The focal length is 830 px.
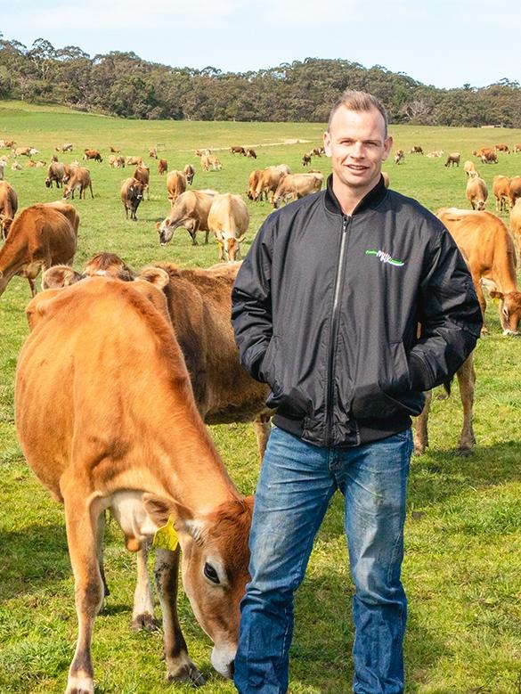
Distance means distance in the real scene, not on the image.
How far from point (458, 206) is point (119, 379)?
33.7 meters

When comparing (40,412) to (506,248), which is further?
(506,248)

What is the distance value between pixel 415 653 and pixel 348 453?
2181 mm

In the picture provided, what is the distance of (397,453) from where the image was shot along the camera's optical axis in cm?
358

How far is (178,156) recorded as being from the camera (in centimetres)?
6500

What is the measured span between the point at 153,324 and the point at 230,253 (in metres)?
18.2

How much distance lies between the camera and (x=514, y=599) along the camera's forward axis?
19.1 feet

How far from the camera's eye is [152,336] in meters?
4.34

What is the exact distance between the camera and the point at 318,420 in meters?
3.54

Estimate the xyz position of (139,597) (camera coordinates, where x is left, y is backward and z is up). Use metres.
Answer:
(0.79, -5.46, -1.64)

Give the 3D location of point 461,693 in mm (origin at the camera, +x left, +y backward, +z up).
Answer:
(-1142, -4719, -1965)

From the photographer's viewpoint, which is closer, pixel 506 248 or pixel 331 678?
pixel 331 678

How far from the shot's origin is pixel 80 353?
15.0 feet

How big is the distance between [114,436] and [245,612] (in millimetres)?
1099

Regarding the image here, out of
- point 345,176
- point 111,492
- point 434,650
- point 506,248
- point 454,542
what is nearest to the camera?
point 345,176

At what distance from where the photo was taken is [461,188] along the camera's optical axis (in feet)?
142

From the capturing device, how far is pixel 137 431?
161 inches

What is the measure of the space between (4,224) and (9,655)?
61.9 ft

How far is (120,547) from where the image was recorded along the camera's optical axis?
6574mm

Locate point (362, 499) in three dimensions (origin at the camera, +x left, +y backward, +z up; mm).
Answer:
(-445, -3617, -662)

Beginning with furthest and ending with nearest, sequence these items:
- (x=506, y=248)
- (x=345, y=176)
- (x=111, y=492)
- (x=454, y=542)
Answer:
1. (x=506, y=248)
2. (x=454, y=542)
3. (x=111, y=492)
4. (x=345, y=176)

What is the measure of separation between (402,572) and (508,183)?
32.7m

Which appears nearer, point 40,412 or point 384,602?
point 384,602
